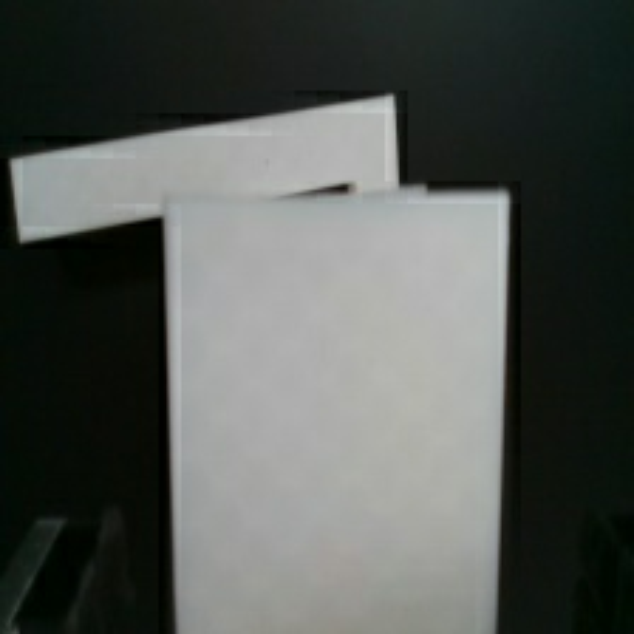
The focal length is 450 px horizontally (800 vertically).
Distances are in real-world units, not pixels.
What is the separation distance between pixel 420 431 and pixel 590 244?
0.222 metres

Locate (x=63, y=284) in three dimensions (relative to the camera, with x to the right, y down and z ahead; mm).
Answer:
(-130, -8, 227)

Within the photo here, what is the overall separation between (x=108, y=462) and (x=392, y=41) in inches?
7.63

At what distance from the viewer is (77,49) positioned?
220 mm

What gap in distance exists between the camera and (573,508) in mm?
264

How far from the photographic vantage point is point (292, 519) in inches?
3.13

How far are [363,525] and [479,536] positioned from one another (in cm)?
2.2

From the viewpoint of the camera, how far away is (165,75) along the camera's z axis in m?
0.225

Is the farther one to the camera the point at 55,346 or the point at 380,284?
the point at 55,346

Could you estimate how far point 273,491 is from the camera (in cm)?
7.9

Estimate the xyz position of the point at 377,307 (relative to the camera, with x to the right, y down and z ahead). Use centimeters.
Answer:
(1.0, 0.0, 7.7)

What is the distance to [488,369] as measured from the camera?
8.0cm

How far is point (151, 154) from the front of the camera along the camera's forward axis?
0.657 feet

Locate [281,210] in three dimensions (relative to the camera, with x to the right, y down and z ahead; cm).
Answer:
(-0.7, -1.0, 7.5)

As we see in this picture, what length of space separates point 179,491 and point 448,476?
48 mm

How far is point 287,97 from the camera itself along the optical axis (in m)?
0.231

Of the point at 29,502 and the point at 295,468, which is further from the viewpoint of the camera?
the point at 29,502

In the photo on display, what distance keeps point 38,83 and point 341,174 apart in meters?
0.150

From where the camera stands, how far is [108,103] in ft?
0.731

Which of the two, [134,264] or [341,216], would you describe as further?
[134,264]

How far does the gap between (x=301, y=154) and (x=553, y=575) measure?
20.4cm
